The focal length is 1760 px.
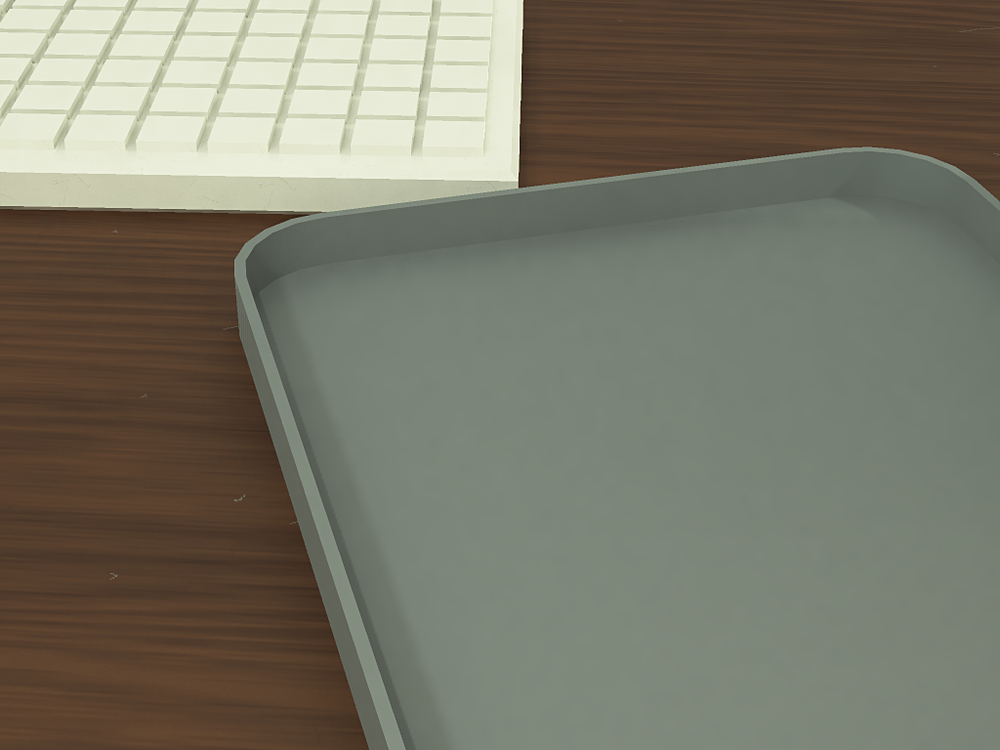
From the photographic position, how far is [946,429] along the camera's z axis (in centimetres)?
38.2

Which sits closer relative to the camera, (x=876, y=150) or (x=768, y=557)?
(x=768, y=557)

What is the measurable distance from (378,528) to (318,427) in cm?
3.8

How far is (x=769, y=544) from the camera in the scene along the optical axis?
1.141 feet

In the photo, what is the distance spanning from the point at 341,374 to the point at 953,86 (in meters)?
0.245

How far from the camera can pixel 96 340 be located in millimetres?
415

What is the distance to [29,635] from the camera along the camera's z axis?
328 millimetres

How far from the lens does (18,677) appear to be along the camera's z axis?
31.9cm

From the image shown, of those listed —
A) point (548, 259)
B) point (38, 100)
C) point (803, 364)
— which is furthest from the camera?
point (38, 100)

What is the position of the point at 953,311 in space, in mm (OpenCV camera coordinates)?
(109, -15, 424)

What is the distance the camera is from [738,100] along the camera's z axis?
1.749 feet

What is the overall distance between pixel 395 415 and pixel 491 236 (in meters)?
0.082

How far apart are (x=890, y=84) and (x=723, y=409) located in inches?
7.78

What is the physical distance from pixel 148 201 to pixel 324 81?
0.067m

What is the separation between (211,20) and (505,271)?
158 millimetres

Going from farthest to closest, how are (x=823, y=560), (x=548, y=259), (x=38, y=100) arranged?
(x=38, y=100), (x=548, y=259), (x=823, y=560)

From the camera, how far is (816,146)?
506 millimetres

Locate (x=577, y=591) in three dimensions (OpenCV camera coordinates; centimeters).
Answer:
(1.5, 4.1, 33.5)

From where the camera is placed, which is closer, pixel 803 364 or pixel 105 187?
pixel 803 364

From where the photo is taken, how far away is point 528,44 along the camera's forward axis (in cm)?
56.8

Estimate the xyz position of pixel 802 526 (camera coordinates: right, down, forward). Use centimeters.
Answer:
(6.1, 3.0, 35.3)

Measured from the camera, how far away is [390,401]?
0.389 m

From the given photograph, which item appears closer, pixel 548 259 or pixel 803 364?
pixel 803 364
